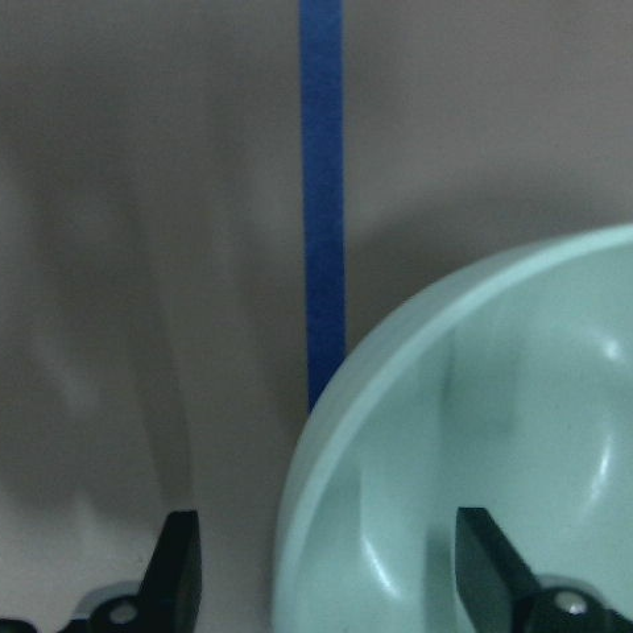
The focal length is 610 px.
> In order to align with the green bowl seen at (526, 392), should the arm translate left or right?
right
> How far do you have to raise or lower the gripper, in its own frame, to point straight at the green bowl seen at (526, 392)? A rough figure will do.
38 millimeters up
